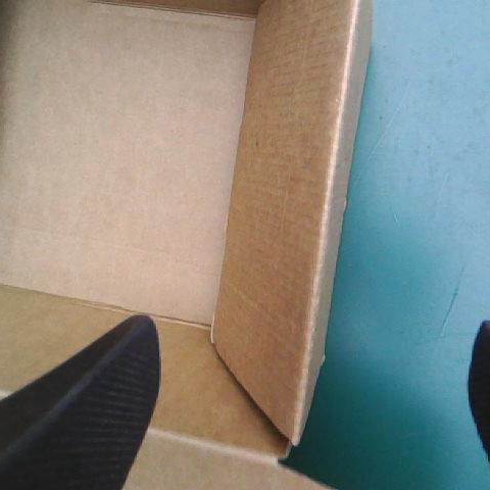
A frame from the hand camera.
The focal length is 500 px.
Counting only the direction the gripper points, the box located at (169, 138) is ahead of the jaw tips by 19.5cm.
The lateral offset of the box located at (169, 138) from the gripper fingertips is 8.5cm to the left.
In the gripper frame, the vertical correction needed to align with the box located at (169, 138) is 1.3cm up.
